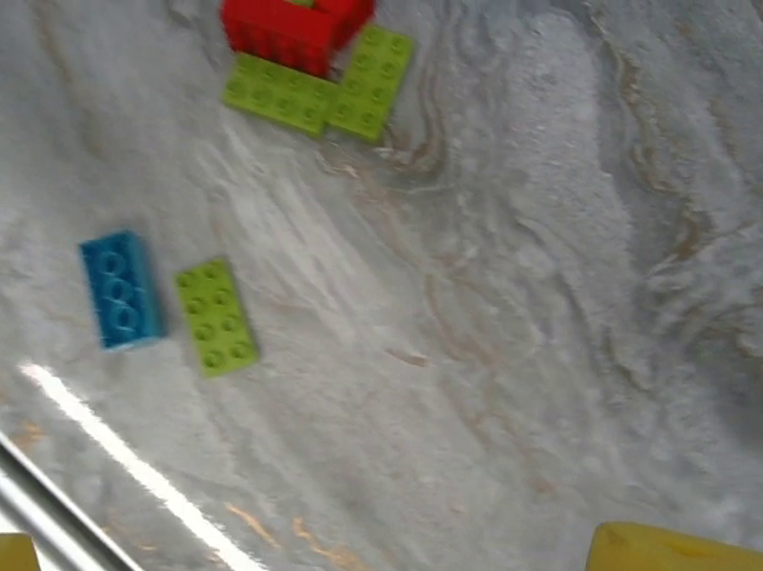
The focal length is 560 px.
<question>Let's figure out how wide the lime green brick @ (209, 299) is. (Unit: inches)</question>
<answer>1.2 inches</answer>
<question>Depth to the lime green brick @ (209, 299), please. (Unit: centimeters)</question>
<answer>32.3 centimeters</answer>
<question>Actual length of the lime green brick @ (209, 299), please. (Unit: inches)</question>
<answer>2.5 inches</answer>
